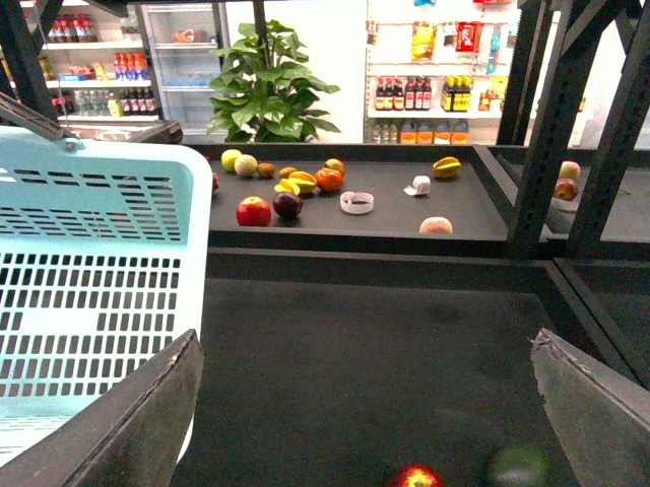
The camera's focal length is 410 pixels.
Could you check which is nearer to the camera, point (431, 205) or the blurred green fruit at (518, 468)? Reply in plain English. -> Of point (431, 205) and the blurred green fruit at (518, 468), nearest the camera position is the blurred green fruit at (518, 468).
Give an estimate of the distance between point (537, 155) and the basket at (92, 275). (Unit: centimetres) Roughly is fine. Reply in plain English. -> As the crow flies, point (537, 155) to the basket at (92, 275) is 73 centimetres.
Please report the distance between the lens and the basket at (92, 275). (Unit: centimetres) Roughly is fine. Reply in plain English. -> The basket at (92, 275) lies at roughly 47 centimetres from the camera.
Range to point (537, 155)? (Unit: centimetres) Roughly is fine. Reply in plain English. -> The camera depth at point (537, 155) is 73 centimetres.
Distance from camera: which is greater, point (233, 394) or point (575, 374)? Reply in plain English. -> Comparing point (575, 374) and point (233, 394), the more distant object is point (233, 394).
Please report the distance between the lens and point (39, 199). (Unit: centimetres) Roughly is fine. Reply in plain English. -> Relative to the camera, point (39, 199) sits at a depth of 39 centimetres.
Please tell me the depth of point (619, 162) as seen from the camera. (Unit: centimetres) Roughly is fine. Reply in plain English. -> Looking through the camera, point (619, 162) is about 74 centimetres away.
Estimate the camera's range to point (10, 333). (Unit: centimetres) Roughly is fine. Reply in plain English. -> From where the picture was taken, point (10, 333) is about 45 centimetres away.
